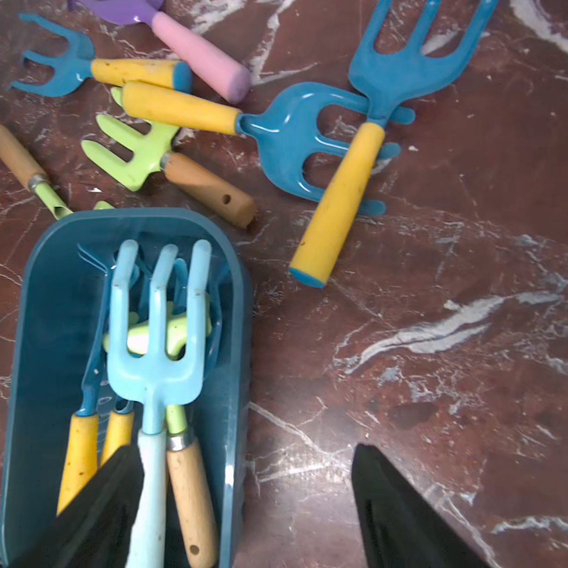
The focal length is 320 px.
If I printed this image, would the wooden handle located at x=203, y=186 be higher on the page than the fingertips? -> yes
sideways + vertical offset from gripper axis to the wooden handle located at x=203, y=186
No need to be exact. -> 32mm left, 40mm up
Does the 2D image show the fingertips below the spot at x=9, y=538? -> no
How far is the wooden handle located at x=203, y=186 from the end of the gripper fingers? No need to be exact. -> ~184mm
